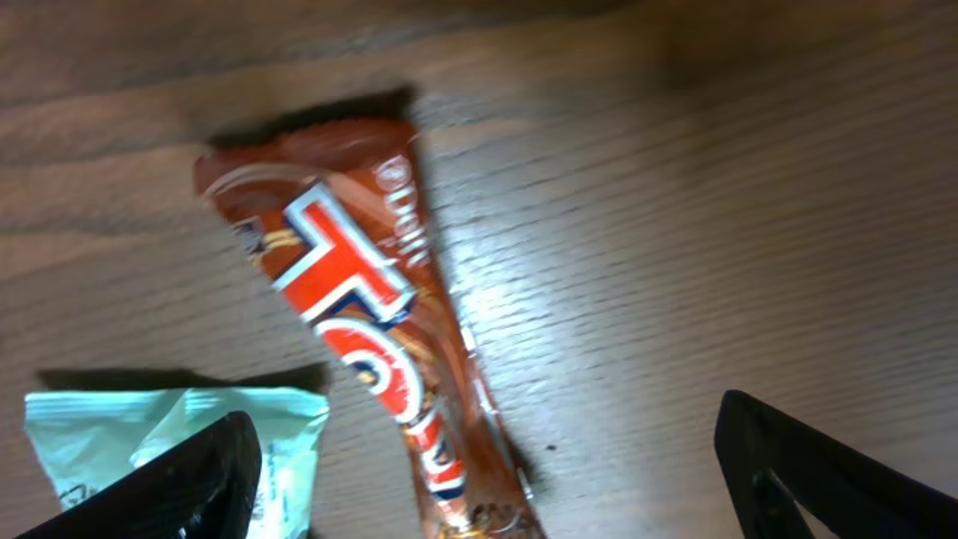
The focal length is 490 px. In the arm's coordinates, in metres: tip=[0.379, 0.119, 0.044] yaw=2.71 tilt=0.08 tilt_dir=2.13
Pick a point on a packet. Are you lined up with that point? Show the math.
Packet: at (315, 193)
Spot straight below the gripper: (463, 302)
Offset right in the picture ≈ -0.033 m
Offset up in the picture ≈ 0.041 m
Picture right, in the arm's axes = (cos(yaw), sin(yaw)) = (cos(2.71), sin(2.71)) = (-0.908, 0.418)
Picture up, in the arm's axes = (-sin(yaw), cos(yaw)) = (-0.418, -0.908)
Move = offset right * picture right + offset up * picture up = -0.033 * (-0.908, 0.418) + 0.041 * (-0.418, -0.908) = (0.013, -0.051) m
New position = tip + move = (0.379, 0.119) + (0.013, -0.051) = (0.392, 0.068) m
Distance to move = sqrt(0.013^2 + (-0.051)^2) = 0.053 m
Lined up (within 0.02 m)? 0.053 >= 0.02, so no
